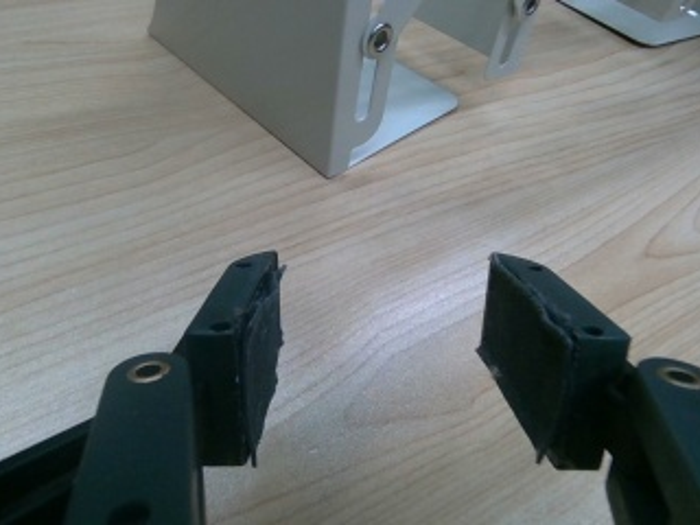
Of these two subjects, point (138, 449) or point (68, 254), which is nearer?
point (138, 449)

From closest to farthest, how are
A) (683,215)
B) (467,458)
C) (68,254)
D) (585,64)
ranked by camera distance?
(467,458)
(68,254)
(683,215)
(585,64)

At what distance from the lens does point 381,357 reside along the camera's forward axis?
13.5 cm

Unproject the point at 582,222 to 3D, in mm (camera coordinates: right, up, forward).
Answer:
(89, 15, 183)

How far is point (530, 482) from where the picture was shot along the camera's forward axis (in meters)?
0.118

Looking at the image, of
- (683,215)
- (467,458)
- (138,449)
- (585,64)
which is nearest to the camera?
(138,449)

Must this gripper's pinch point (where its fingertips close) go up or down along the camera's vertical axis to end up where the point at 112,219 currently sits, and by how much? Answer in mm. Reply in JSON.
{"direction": "up", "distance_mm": 22}

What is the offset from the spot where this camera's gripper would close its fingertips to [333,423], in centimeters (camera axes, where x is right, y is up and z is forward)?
(-1.1, -3.4, 0.8)

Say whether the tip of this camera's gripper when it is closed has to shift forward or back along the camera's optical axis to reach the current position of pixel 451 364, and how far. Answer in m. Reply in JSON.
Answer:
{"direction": "forward", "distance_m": 0.023}

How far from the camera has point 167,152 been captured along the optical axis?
180 millimetres

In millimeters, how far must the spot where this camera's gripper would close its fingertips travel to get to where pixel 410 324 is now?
34

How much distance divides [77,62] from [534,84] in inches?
8.71

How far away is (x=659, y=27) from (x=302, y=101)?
0.273 metres

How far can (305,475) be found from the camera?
11.3cm

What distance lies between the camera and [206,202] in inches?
6.51

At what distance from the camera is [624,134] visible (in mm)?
226

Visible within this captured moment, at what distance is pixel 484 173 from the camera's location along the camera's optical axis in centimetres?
19.4

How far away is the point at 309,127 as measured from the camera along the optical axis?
17.6 cm

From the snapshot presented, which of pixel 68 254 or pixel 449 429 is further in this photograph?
pixel 68 254

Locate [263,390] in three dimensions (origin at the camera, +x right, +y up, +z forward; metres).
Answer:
(-0.015, -0.023, 0.083)

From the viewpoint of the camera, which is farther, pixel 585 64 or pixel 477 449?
pixel 585 64

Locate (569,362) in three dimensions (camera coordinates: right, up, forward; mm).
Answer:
(33, -15, 71)

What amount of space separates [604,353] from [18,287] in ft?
0.488

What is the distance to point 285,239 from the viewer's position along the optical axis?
6.26 inches

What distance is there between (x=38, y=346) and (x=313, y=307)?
0.248ft

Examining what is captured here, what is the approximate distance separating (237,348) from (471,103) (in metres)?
0.194

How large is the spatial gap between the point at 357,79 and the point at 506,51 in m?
0.100
